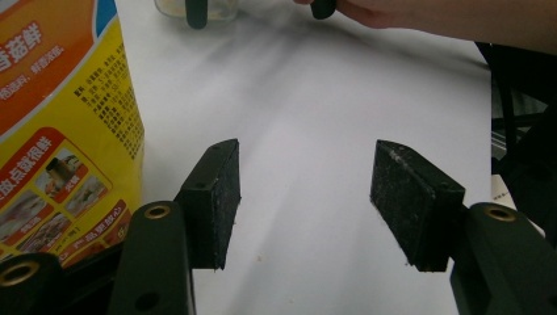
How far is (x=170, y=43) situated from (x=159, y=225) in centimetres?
23.3

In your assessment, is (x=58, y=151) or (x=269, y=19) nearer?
(x=58, y=151)

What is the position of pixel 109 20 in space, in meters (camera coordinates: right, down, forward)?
(-0.066, -0.054, 0.111)

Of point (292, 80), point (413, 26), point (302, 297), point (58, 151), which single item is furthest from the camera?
point (413, 26)

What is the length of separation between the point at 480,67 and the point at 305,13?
0.689 feet

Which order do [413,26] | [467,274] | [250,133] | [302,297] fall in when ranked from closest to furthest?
[467,274] → [302,297] → [250,133] → [413,26]

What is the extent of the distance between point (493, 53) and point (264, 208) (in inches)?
13.36

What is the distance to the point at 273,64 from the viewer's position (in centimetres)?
26.5

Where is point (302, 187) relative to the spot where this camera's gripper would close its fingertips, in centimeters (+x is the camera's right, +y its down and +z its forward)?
(0.7, 1.9, 9.2)

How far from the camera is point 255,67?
0.849 feet

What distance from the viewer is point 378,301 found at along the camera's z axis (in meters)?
0.17

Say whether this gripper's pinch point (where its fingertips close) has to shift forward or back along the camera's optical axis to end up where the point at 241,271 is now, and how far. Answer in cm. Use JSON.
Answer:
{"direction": "forward", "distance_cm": 5.4}

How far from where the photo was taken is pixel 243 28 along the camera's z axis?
28.7cm

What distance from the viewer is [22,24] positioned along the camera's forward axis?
0.258 ft

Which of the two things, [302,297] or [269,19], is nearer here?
[302,297]

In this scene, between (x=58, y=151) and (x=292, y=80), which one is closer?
(x=58, y=151)

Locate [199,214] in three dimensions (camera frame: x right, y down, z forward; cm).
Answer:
(-2.1, 1.5, 7.5)

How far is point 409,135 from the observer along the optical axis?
0.821ft

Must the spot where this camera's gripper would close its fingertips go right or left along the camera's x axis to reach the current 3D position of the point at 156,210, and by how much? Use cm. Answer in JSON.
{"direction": "left", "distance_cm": 4.1}

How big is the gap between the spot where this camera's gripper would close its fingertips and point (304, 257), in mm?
89

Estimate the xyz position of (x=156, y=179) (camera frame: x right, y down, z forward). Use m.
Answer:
(-0.079, 0.014, 0.186)

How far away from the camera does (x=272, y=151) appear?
0.21 m

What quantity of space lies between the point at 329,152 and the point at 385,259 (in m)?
0.09

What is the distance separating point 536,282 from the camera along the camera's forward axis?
0.05 metres

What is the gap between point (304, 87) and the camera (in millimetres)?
257

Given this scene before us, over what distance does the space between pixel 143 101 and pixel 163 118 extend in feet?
0.07
